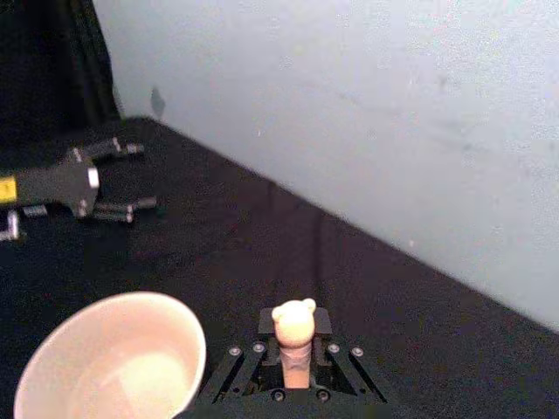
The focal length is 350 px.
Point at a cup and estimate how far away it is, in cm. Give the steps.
Pixel: (188, 335)
Opposite edges: (33, 355), (205, 355)
Apparent size = 205 - 33 = 172 px
Actual size ≈ 13.2 cm
Depth = focal length * actual size / apparent size = 350 * 13.2 / 172 = 26.9 cm
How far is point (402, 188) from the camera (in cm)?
42.7
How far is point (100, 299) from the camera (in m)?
0.40
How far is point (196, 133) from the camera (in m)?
0.72
